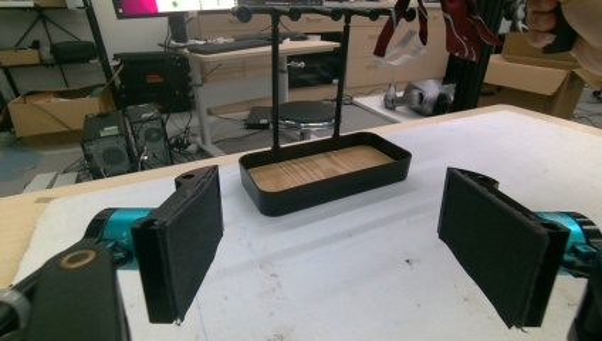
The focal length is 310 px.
[INFO] est. distance the tray at (327,192) to point (328,39) (mm): 2625
[INFO] point (561,30) depth (mm): 275
[INFO] the tray at (327,192) camera depth (mm): 338
[INFO] point (85,66) depth (from camera) (mm): 2589
[INFO] farther from lens, point (271,236) or point (314,171): point (314,171)
[INFO] more distant of point (504,71) / point (328,39): point (328,39)
[INFO] point (216,134) depth from viewpoint (mm): 2246
